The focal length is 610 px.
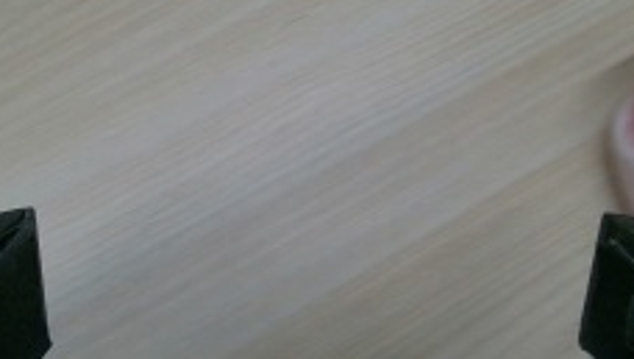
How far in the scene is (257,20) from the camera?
17.7 centimetres

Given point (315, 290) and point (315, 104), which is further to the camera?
point (315, 104)

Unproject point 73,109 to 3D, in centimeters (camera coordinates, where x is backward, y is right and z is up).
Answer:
(-16.1, -6.7, 1.9)

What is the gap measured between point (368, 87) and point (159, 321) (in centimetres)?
8.4

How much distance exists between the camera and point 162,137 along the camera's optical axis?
159 mm

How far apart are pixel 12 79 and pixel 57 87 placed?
0.013 meters

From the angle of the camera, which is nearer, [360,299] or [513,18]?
[360,299]

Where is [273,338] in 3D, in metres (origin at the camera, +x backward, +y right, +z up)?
(-0.139, -0.010, -0.037)

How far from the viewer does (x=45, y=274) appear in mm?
141

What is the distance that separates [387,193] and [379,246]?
0.57 inches

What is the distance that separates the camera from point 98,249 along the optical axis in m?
0.145

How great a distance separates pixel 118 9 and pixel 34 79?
0.032 meters

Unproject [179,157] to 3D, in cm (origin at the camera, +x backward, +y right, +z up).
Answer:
(-15.7, -3.6, 0.6)

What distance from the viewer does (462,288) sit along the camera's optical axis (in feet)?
0.487

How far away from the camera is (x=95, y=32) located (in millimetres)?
172

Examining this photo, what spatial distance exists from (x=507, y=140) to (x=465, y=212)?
0.082 feet

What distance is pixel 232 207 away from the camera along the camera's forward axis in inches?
5.99

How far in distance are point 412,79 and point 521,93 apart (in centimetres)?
3.0

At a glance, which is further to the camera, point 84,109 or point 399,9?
point 399,9

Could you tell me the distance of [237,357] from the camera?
137 mm

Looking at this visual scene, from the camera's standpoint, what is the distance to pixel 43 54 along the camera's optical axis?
167mm
